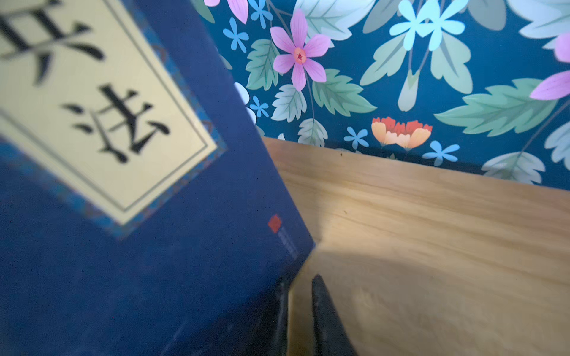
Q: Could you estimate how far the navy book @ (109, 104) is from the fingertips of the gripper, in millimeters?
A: 91 mm
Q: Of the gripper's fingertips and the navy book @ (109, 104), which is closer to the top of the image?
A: the navy book @ (109, 104)
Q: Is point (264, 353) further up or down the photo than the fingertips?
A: down
